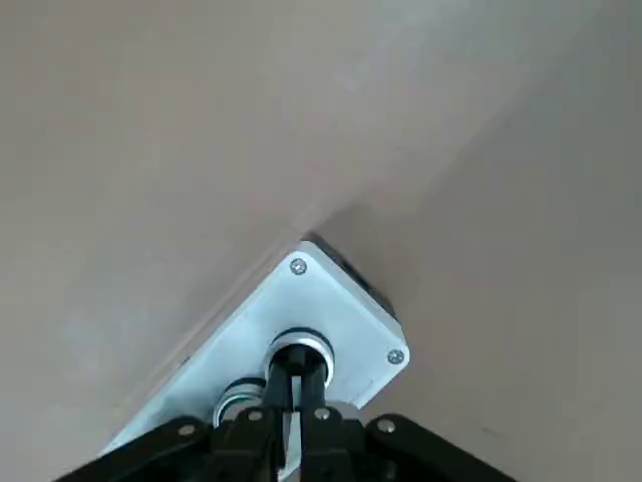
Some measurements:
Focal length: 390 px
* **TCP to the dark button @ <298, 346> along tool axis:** 0.5cm
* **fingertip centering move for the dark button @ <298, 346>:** left: 0.1cm / up: 1.1cm
